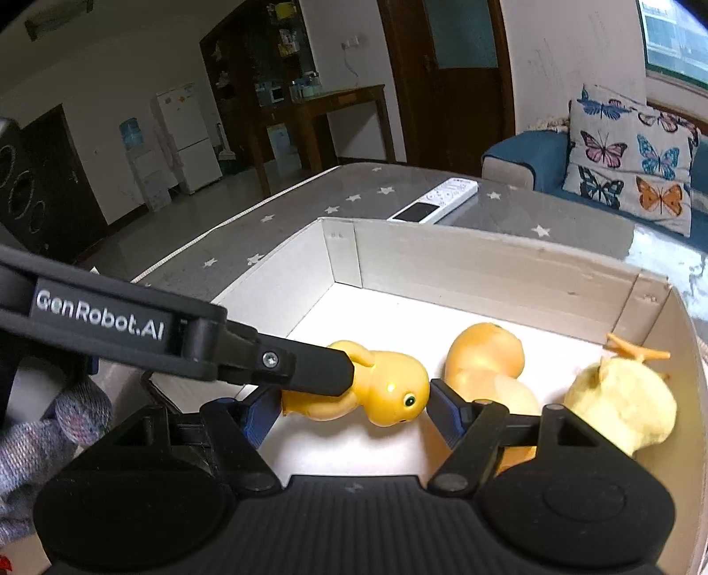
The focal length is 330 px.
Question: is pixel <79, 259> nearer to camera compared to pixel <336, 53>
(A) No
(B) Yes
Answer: A

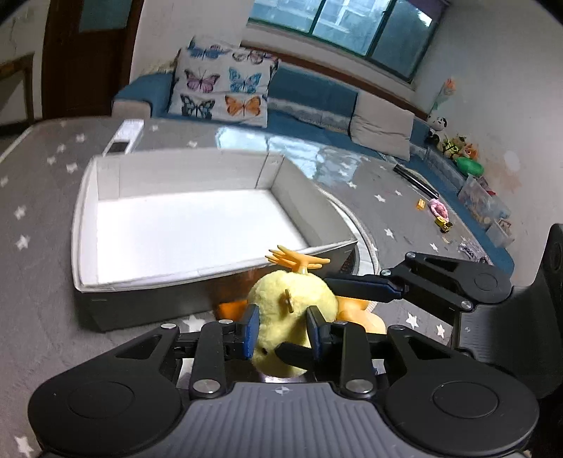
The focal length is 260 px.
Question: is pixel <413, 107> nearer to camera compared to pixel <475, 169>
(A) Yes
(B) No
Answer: B

